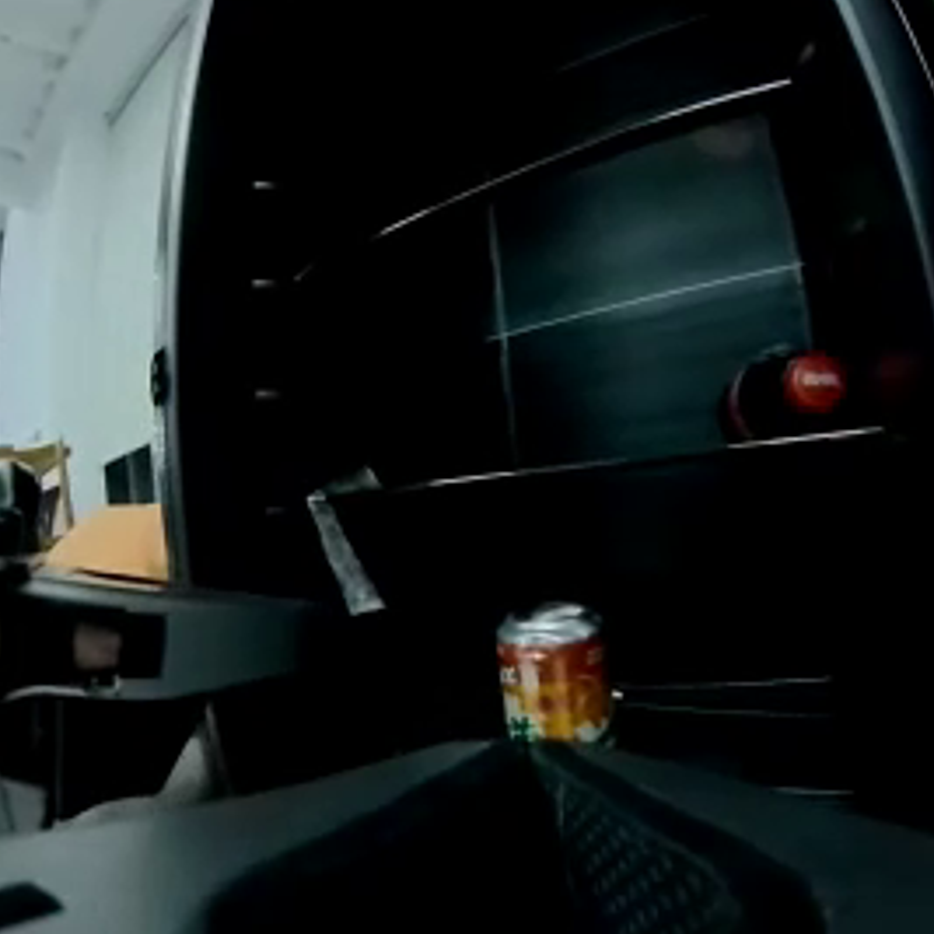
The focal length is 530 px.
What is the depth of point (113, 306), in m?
1.762
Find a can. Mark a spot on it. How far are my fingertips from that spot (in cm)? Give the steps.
Where the fingertips would meet: pixel (512, 744), depth: about 10.7 cm
Can: pixel (554, 676), depth: about 27.7 cm
Ahead = object depth - fingertip depth = 27.7 - 10.7 = 17.0 cm
Right of the fingertips: about 1.2 cm
Down from the fingertips: about 4.5 cm
Straight-line distance = sqrt(ahead^2 + right^2 + down^2) = sqrt(17.0^2 + 1.2^2 + 4.5^2) = 17.6 cm
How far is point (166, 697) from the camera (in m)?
0.117
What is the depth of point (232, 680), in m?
0.125
